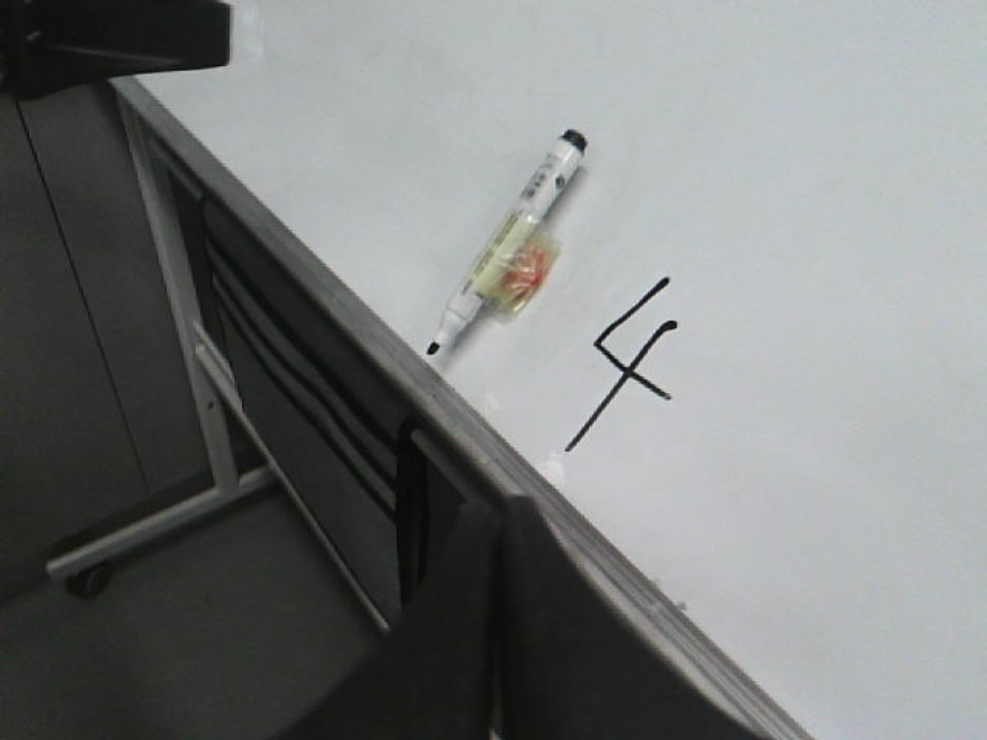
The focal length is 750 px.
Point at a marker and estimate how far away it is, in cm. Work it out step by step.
Location: (481, 285)
Edge pixels: (442, 346), (582, 134)
Span in the image = √((582 − 442)² + (346 − 134)²) = 254 px
Actual span ≈ 12.6 cm
Distance from the camera = focal length × actual span / span in the image = 750 × 12.6 / 254 = 37.2 cm
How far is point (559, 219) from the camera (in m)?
0.385
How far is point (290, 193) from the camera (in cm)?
51.2
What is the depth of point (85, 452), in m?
1.153
